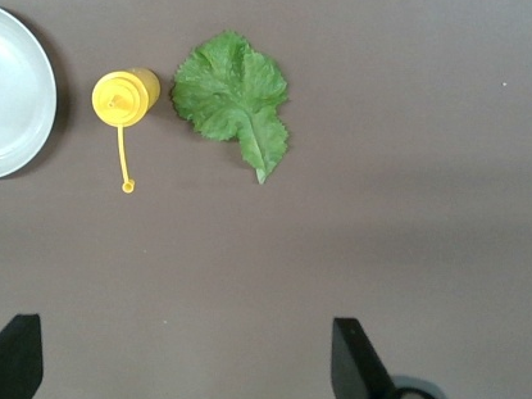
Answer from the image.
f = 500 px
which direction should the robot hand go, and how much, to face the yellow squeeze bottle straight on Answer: Left by 6.6 cm, then up by 7.5 cm
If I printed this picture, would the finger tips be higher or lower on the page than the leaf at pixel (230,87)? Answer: Lower
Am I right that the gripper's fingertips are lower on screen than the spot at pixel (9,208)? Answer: Yep
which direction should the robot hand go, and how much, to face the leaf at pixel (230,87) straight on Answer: Right by 2.2 cm, then up by 8.1 cm
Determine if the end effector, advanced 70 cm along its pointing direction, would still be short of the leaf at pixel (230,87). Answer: Nope
